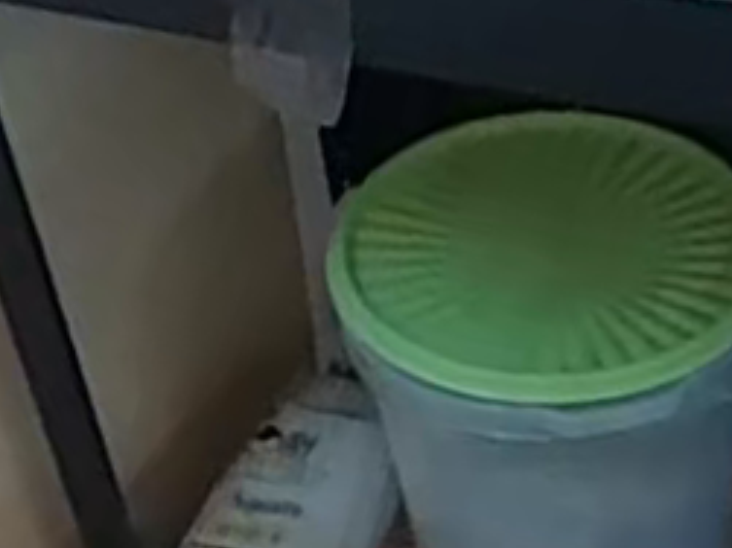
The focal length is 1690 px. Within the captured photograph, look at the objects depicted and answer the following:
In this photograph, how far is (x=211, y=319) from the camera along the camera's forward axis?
98.7 centimetres

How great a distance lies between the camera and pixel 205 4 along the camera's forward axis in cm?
59.0

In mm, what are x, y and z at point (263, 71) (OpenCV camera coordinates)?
(-36, -72, 607)

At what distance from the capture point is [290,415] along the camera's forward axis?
0.91 m

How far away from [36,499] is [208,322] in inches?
6.06

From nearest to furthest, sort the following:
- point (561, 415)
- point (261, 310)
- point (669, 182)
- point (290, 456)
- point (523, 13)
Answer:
point (523, 13), point (561, 415), point (669, 182), point (290, 456), point (261, 310)

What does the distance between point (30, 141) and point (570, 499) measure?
1.095 ft

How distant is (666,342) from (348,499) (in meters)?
0.22

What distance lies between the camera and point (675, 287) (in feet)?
2.59

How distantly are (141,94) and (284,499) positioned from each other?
22.0 centimetres

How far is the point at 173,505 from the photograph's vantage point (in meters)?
1.05

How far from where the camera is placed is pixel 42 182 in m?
0.91

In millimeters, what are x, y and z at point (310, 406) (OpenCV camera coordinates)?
(-30, 72, 921)

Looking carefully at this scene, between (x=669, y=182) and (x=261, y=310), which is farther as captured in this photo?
(x=261, y=310)

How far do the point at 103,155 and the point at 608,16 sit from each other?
0.44m

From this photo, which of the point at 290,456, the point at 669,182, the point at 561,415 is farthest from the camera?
the point at 290,456

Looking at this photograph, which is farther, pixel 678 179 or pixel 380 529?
pixel 380 529

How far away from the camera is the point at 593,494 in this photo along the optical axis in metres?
0.81

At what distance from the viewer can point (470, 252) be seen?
814 millimetres

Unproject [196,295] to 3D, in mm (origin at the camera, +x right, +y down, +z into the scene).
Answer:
(-97, 13, 975)

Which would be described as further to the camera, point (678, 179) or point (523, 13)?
point (678, 179)

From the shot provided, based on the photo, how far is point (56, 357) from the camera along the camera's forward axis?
0.80 meters

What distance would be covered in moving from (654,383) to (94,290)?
0.36 metres
